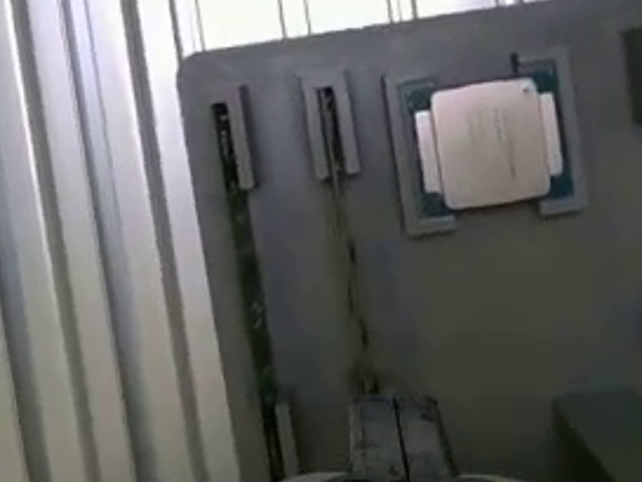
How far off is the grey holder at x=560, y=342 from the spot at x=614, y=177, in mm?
About 63 mm apart.
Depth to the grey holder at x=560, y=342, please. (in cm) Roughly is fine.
Close to 34 cm.
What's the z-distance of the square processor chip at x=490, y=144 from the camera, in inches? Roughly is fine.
I'd estimate 13 in.
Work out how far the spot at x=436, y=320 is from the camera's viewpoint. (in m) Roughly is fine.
Approximately 0.34 m.
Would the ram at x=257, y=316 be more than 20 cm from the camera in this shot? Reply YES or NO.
YES
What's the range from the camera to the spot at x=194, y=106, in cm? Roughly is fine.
33 cm or so.
